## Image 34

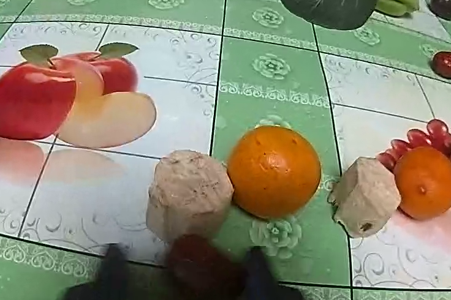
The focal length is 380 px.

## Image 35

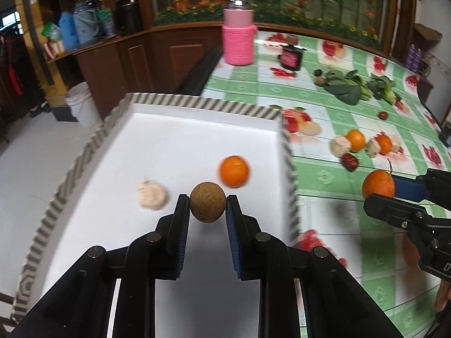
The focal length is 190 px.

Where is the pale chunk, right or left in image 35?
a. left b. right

a.

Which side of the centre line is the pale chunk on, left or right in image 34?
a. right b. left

a.

